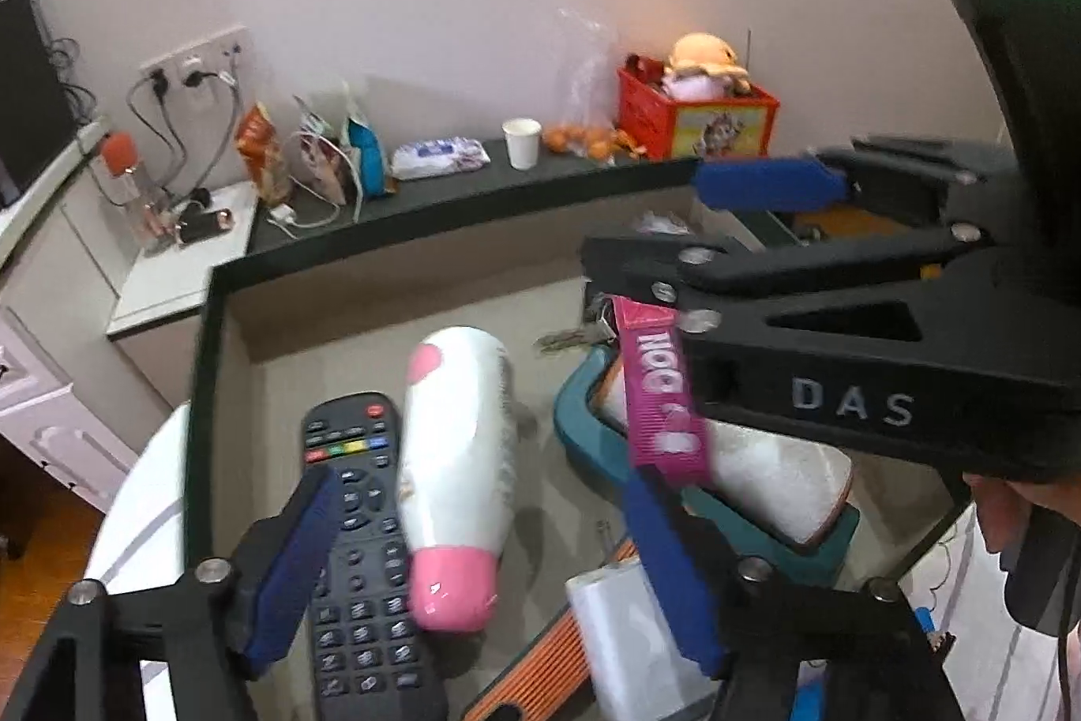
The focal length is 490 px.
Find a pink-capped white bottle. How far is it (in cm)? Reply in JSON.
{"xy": [457, 467], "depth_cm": 15.1}
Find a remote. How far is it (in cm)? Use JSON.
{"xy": [378, 688], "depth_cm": 12.5}
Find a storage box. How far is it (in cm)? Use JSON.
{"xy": [672, 128], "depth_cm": 85.5}
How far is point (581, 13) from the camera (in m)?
0.825
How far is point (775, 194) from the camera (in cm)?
13.7
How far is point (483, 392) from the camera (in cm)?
16.7
